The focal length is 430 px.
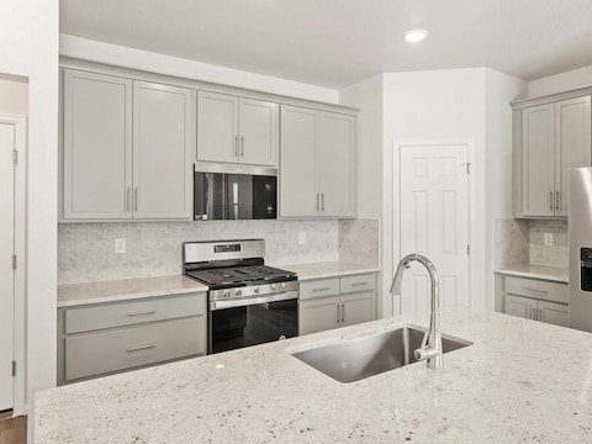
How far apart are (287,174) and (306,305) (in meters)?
1.14

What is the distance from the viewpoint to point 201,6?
2650mm

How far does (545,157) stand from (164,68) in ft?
10.9

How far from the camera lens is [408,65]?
371cm

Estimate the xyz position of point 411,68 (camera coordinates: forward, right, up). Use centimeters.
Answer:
(377, 103, 137)

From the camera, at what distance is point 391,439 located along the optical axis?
1.03 metres

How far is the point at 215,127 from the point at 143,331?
1582 millimetres

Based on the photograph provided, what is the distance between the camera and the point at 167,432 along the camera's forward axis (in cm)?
107

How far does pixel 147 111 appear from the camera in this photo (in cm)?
306

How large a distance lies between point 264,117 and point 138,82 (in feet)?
3.39

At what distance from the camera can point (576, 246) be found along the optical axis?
3.00 m

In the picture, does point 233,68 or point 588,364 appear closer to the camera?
point 588,364

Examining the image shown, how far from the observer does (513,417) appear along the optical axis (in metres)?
1.13

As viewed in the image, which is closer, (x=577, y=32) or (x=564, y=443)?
(x=564, y=443)

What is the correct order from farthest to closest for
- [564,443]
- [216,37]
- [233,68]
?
[233,68] → [216,37] → [564,443]

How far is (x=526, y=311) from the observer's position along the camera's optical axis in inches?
141

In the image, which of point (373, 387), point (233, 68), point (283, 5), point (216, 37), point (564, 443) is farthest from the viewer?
point (233, 68)

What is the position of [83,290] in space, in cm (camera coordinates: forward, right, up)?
(285, -139, -45)

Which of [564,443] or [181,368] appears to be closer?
[564,443]

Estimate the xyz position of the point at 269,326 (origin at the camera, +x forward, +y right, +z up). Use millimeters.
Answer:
(3296, -200, -792)

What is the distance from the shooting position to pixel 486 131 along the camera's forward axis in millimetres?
3706

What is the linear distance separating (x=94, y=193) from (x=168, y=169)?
0.53 meters

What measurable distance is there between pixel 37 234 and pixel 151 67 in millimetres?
1829
